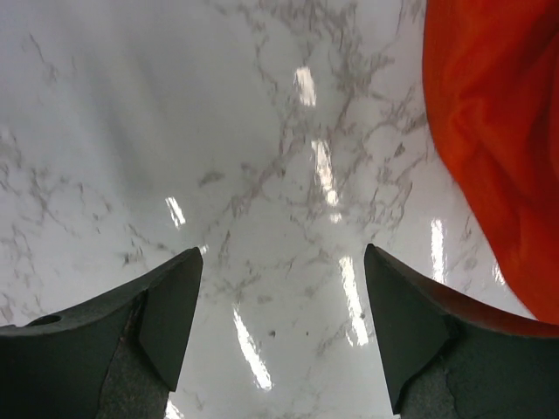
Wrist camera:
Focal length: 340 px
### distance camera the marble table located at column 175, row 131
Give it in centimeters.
Approximately 16.6 cm.

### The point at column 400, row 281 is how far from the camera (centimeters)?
Approximately 10.3 cm.

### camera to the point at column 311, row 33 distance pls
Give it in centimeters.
Approximately 16.4 cm.

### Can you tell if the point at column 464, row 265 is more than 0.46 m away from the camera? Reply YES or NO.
NO.

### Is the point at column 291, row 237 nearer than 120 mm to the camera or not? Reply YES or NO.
NO.

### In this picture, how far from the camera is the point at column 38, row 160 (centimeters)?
Approximately 15.6 cm.

